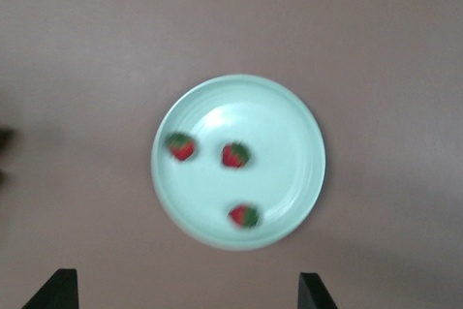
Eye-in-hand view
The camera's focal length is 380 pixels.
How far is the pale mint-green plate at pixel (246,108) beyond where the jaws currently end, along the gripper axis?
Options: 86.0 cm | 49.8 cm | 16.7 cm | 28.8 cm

28.8 cm

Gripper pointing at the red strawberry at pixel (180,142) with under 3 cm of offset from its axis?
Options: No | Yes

No

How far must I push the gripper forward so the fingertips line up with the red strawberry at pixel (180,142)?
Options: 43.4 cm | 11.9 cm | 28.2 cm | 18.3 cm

28.2 cm

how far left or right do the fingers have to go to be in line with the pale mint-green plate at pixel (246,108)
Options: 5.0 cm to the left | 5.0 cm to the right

5.0 cm to the right

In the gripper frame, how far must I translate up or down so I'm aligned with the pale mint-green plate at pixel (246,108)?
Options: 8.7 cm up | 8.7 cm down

8.7 cm up

